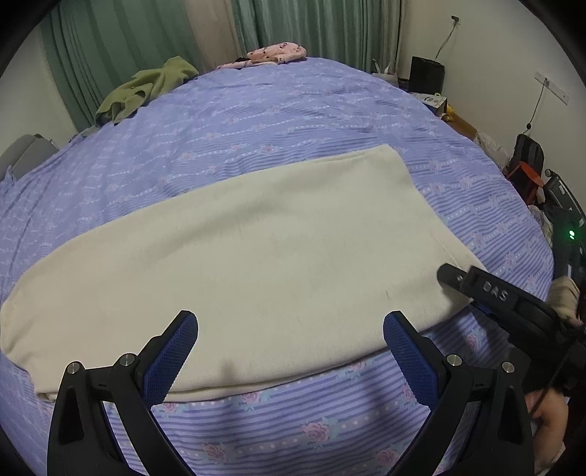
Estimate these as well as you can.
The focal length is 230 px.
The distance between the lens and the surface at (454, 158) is 12.6 inches.
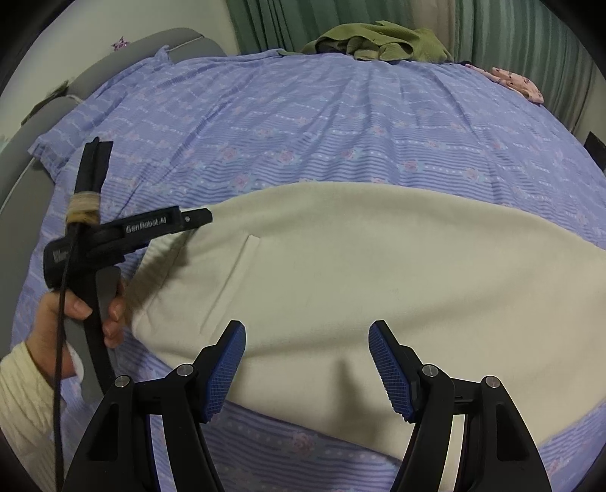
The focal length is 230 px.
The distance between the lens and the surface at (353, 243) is 7.6 inches.
